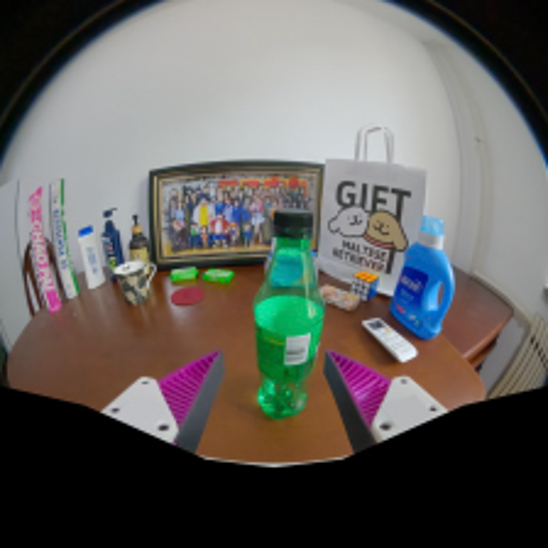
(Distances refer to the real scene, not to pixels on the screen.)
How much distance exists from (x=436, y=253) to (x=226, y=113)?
2.532 feet

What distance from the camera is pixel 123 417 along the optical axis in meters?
0.06

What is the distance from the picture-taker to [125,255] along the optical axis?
718mm

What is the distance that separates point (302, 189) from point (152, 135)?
1.983 feet

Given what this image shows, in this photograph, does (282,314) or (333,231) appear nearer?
(282,314)

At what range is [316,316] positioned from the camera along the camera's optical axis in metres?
0.17

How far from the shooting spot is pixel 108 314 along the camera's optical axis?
1.364 feet

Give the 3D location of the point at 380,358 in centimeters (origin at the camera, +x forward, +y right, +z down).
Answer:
(32.4, 18.8, 15.1)

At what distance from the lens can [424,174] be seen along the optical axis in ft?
1.19

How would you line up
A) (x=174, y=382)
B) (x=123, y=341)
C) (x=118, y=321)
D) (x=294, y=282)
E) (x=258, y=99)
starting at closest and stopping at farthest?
(x=174, y=382), (x=294, y=282), (x=123, y=341), (x=118, y=321), (x=258, y=99)

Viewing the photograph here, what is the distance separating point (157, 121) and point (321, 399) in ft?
3.10

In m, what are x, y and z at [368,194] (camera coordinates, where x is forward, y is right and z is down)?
(0.493, 0.244, -0.205)

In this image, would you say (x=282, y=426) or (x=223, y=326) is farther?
(x=223, y=326)

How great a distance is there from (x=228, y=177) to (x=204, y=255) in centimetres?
27.6

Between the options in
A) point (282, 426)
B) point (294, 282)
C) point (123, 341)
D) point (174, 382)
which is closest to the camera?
point (174, 382)

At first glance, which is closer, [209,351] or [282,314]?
[282,314]

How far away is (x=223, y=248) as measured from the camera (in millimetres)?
700

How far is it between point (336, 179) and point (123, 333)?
0.67m

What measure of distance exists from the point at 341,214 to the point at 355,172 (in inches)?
5.05

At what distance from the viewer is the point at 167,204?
635 mm

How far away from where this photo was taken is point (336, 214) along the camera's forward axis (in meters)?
0.58

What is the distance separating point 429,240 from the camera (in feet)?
1.08

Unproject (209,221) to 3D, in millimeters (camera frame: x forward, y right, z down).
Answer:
(670, -215, -171)
